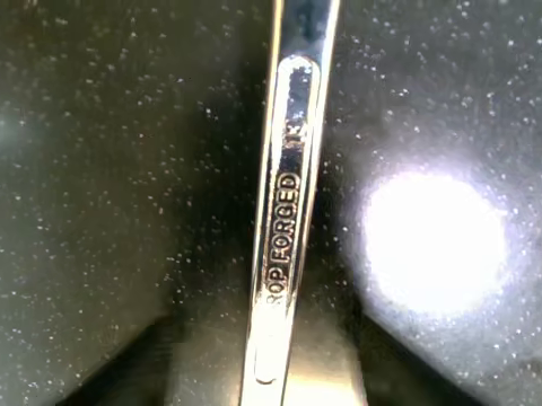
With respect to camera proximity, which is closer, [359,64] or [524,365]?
[359,64]

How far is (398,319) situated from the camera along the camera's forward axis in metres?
0.10

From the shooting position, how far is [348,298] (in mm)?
98

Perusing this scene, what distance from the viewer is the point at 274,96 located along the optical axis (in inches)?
3.27

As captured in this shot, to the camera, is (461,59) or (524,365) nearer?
(461,59)

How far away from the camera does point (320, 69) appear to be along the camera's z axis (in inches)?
3.22

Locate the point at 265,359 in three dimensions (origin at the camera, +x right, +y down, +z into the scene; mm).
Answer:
(-1, 44, 103)

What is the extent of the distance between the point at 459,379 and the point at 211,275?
76 mm

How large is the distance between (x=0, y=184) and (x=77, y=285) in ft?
0.11

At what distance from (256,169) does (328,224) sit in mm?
23

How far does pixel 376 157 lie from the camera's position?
8.8cm

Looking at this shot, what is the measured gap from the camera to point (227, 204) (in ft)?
0.30

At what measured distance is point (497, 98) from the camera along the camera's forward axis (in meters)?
0.09

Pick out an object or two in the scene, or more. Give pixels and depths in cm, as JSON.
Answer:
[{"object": "wrench shaft", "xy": [283, 203], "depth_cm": 9.0}]

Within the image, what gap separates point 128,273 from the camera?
0.10 metres

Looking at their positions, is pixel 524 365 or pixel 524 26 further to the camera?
pixel 524 365

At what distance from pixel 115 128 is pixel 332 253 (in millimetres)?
62

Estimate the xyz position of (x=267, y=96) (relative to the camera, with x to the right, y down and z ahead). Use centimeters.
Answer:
(-0.1, -2.4, 8.3)
